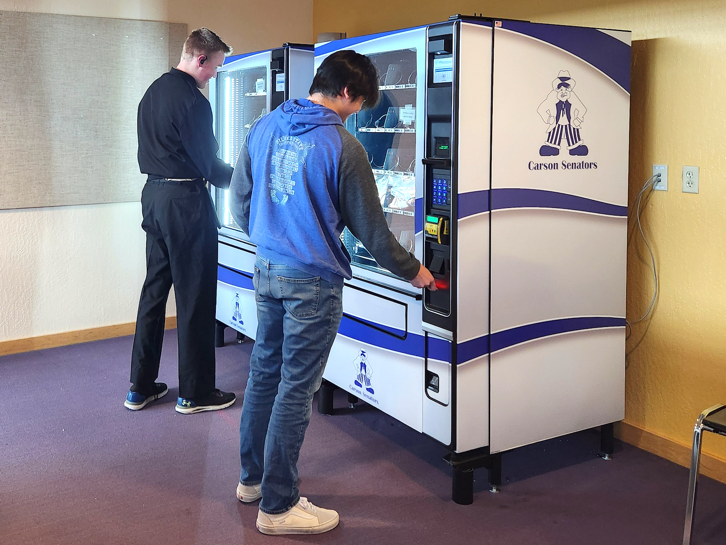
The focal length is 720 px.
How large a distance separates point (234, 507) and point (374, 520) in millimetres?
495

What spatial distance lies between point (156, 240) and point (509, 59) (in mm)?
1801

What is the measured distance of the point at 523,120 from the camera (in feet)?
8.22

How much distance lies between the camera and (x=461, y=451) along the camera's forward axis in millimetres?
2535

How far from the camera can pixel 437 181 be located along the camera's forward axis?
2.45 m

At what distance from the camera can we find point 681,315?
2805mm

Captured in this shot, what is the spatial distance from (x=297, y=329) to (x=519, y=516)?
1039 millimetres

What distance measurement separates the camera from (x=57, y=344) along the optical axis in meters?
4.39

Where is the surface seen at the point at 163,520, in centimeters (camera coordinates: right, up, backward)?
(-68, -84, -243)

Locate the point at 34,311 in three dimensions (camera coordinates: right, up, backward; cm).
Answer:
(-198, -24, -430)

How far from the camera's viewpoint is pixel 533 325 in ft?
8.66

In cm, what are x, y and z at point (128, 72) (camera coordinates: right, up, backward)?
(-144, 123, -441)

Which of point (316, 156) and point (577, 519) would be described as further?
point (577, 519)

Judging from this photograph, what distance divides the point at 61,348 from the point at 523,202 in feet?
10.1

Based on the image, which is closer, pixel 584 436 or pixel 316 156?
pixel 316 156

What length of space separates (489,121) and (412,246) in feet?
2.16

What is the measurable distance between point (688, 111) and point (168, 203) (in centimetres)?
217

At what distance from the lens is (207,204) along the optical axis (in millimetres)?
3309

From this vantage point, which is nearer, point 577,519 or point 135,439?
point 577,519

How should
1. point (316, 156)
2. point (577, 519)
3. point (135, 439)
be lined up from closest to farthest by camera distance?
1. point (316, 156)
2. point (577, 519)
3. point (135, 439)

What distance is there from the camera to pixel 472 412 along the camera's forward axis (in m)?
2.54

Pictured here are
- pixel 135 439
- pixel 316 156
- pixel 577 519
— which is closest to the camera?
pixel 316 156

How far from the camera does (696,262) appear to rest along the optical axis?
273cm
